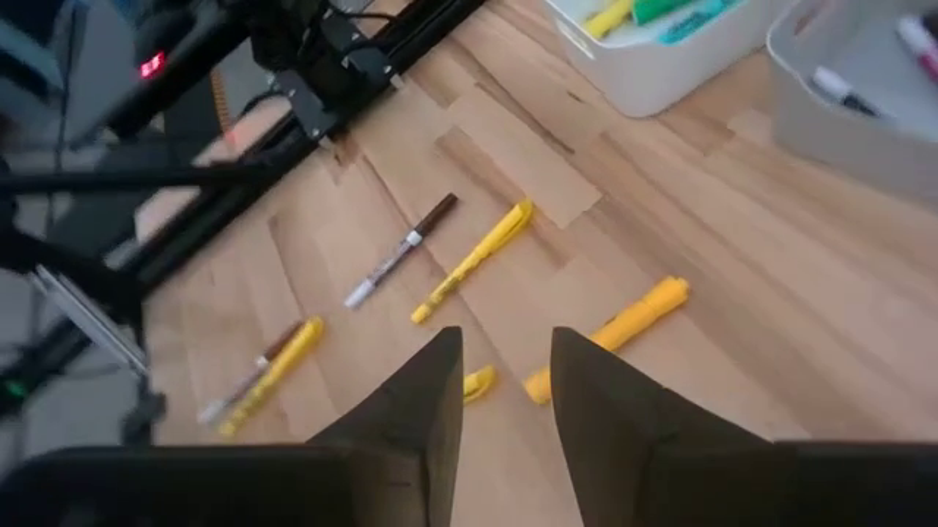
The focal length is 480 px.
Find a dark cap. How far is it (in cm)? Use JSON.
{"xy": [438, 214], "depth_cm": 42.0}
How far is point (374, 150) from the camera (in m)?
0.509
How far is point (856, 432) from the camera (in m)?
0.236
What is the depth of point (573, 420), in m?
0.088
